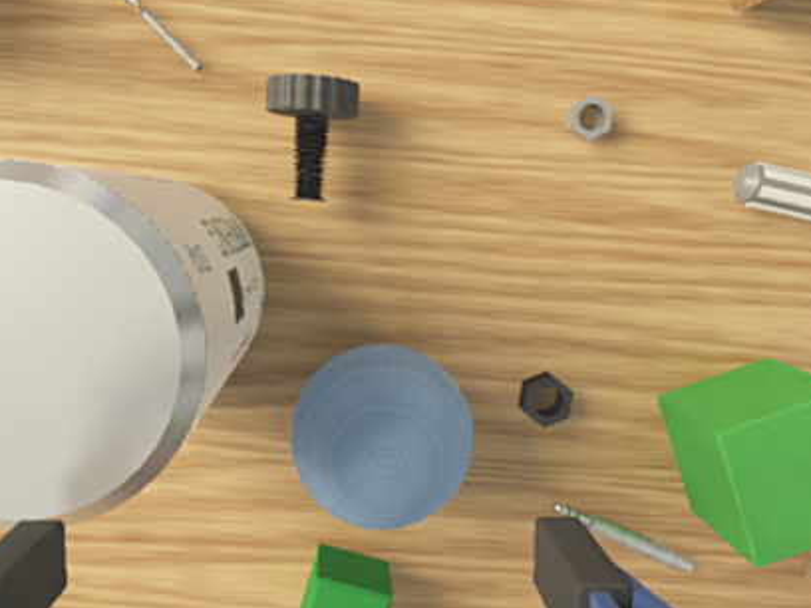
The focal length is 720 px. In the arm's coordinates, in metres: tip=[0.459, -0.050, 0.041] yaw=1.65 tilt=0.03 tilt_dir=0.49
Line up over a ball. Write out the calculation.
Ball: at (380, 438)
Going straight down, the gripper lands at: (316, 427)
Offset right in the picture ≈ 0.018 m
Offset up in the picture ≈ 0.000 m
Picture right, in the arm's axes = (cos(yaw), sin(yaw)) = (cos(1.65), sin(1.65)) = (-0.079, 0.997)
Picture up, in the arm's axes = (-sin(yaw), cos(yaw)) = (-0.997, -0.079)
Move = offset right × picture right + offset up × picture up = 0.018 × (-0.079, 0.997) + 0.000 × (-0.997, -0.079) = (-0.001, 0.018) m
Goal = tip + move = (0.459, -0.050) + (-0.001, 0.018) = (0.458, -0.032) m
Length of the move = √((-0.001)² + 0.018²) = 0.018 m
Lined up already (within 0.02 m)? 0.018 < 0.02, so yes
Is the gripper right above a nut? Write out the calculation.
Nut: at (555, 410)
Going straight down, the gripper lands at: (316, 427)
Offset right in the picture ≈ 0.082 m
Offset up in the picture ≈ -0.008 m (measured in the arm's xy plane; from this camera angle, the point appears above the landing spot)
Picture right, in the arm's axes = (cos(yaw), sin(yaw)) = (cos(1.65), sin(1.65)) = (-0.079, 0.997)
Picture up, in the arm's axes = (-sin(yaw), cos(yaw)) = (-0.997, -0.079)
Move = offset right × picture right + offset up × picture up = 0.082 × (-0.079, 0.997) + (-0.008) × (-0.997, -0.079) = (0.001, 0.082) m
Goal = tip + move = (0.459, -0.050) + (0.001, 0.082) = (0.460, 0.032) m
Length of the move = √(0.001² + 0.082²) = 0.082 m
Lined up (within 0.02 m)? 0.082 ≥ 0.02, so no
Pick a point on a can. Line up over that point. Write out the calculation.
Can: at (36, 334)
Going straight down, the gripper lands at: (316, 427)
Offset right in the picture ≈ -0.050 m
Offset up in the picture ≈ 0.039 m
Picture right, in the arm's axes = (cos(yaw), sin(yaw)) = (cos(1.65), sin(1.65)) = (-0.079, 0.997)
Picture up, in the arm's axes = (-sin(yaw), cos(yaw)) = (-0.997, -0.079)
Move = offset right × picture right + offset up × picture up = -0.050 × (-0.079, 0.997) + 0.039 × (-0.997, -0.079) = (-0.035, -0.053) m
Goal = tip + move = (0.459, -0.050) + (-0.035, -0.053) = (0.424, -0.103) m
Length of the move = √((-0.035)² + (-0.053)²) = 0.064 m
Lined up already (within 0.02 m)? 0.064 ≥ 0.02, so no
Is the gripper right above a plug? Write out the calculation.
Plug: at (629, 539)
Going straight down, the gripper lands at: (316, 427)
Offset right in the picture ≈ 0.109 m
Offset up in the picture ≈ -0.056 m
Picture right, in the arm's axes = (cos(yaw), sin(yaw)) = (cos(1.65), sin(1.65)) = (-0.079, 0.997)
Picture up, in the arm's axes = (-sin(yaw), cos(yaw)) = (-0.997, -0.079)
Move = offset right × picture right + offset up × picture up = 0.109 × (-0.079, 0.997) + (-0.056) × (-0.997, -0.079) = (0.047, 0.113) m
Goal = tip + move = (0.459, -0.050) + (0.047, 0.113) = (0.506, 0.063) m
Length of the move = √(0.047² + 0.113²) = 0.122 m
Lined up (within 0.02 m)? 0.122 ≥ 0.02, so no
